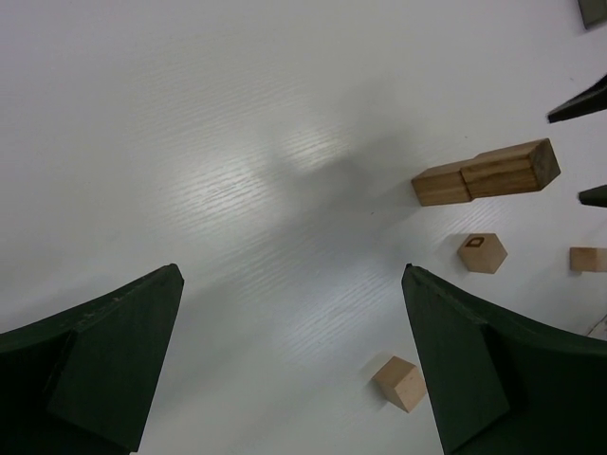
<question>What's the distance to point (334, 417) from the camera position?
1. 74.1 cm 2. 31.7 cm 3. 48.5 cm</question>
<answer>2</answer>
<question>Depth reading at point (131, 297)?
1. 24.7 cm 2. 37.3 cm 3. 10.9 cm 4. 16.4 cm</question>
<answer>3</answer>
<question>What's the camera's distance to point (380, 89)?
1. 20.1 cm 2. 34.8 cm 3. 60.3 cm</question>
<answer>2</answer>
<question>What's the depth to point (67, 53)?
1. 23.8 cm 2. 70.2 cm 3. 49.0 cm 4. 34.2 cm</question>
<answer>1</answer>
